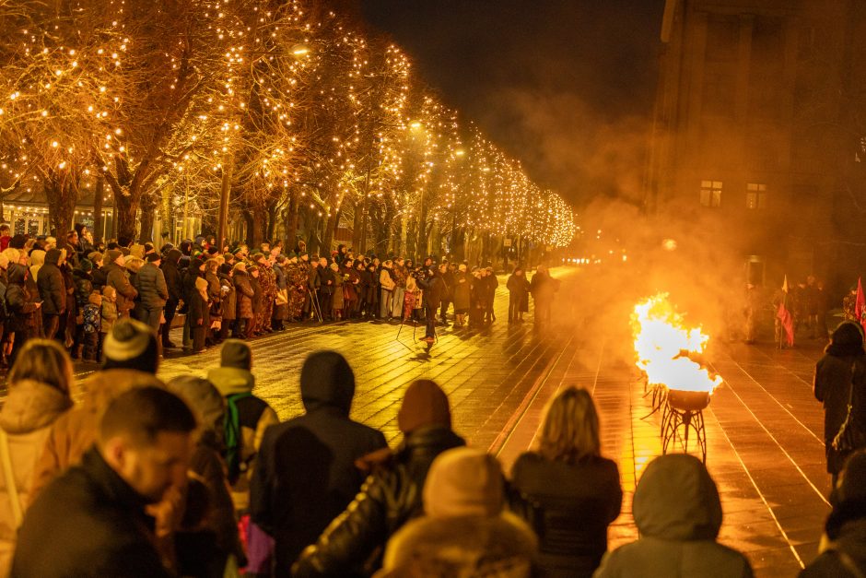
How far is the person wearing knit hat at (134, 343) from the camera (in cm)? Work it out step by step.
Endpoints: (102, 346), (159, 346)
True size ≈ 26.6 cm
Size in pixels = 159 - 102 = 57 px
Focal length ≈ 1070 px
Distance from the camera = focal length * true size / size in pixels = 1070 * 26.6 / 57 = 499.3 cm
